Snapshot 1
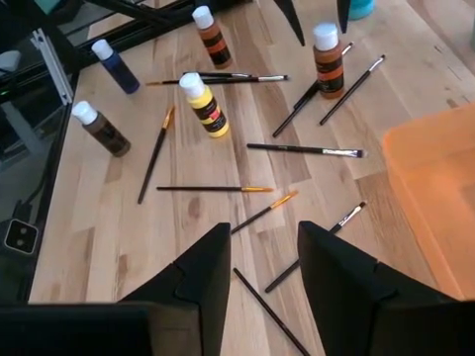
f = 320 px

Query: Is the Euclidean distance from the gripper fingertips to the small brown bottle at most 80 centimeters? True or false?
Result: true
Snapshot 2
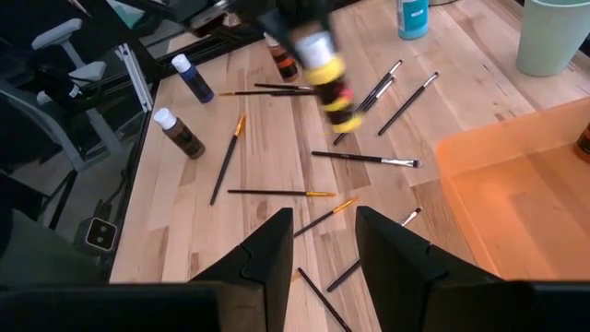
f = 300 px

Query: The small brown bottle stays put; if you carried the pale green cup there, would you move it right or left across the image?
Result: left
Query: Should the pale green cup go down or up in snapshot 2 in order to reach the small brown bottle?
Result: down
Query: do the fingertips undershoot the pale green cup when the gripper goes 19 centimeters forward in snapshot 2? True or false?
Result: true
